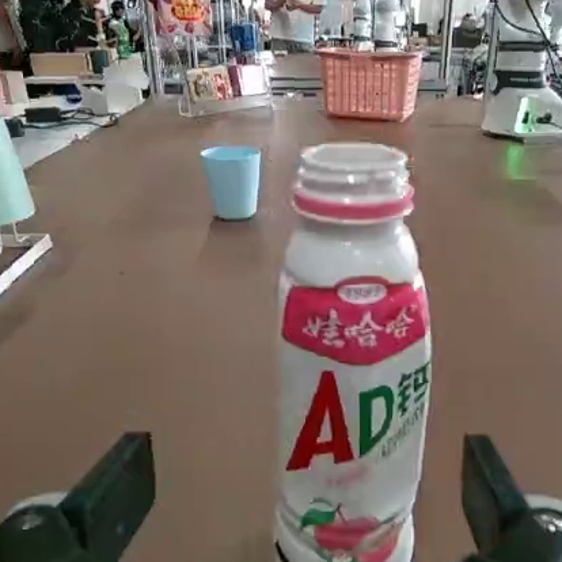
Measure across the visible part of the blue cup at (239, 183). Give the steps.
Real size: about 6.1 cm
Edges: (209, 183), (258, 183)
Size in the image = 258 - 209 = 49 px
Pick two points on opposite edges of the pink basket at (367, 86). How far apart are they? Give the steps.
Real size: about 25.3 cm
Edges: (323, 83), (417, 87)
Size in the image = sqrt((417 - 323)^2 + (87 - 83)^2) = 94 px
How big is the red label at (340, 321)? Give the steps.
Real size: about 5.0 cm
Edges: (284, 321), (428, 321)
Size in the image = 428 - 284 = 144 px
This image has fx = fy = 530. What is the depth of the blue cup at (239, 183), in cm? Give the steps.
Depth = focal length * real size / size in the image = 530 * 6.1 / 49 = 66.0 cm
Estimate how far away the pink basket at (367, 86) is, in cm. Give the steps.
Depth = focal length * real size / size in the image = 530 * 25.3 / 94 = 142.6 cm
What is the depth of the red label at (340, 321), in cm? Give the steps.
Depth = focal length * real size / size in the image = 530 * 5.0 / 144 = 18.4 cm
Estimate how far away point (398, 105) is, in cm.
139.4
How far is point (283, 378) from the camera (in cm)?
19.5
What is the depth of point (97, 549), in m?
0.109
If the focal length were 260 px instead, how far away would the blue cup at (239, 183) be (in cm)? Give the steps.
Depth = focal length * real size / size in the image = 260 * 6.1 / 49 = 32.4 cm
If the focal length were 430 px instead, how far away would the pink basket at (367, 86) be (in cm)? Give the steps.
Depth = focal length * real size / size in the image = 430 * 25.3 / 94 = 115.7 cm
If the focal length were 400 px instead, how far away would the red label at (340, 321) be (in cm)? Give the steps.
Depth = focal length * real size / size in the image = 400 * 5.0 / 144 = 13.9 cm
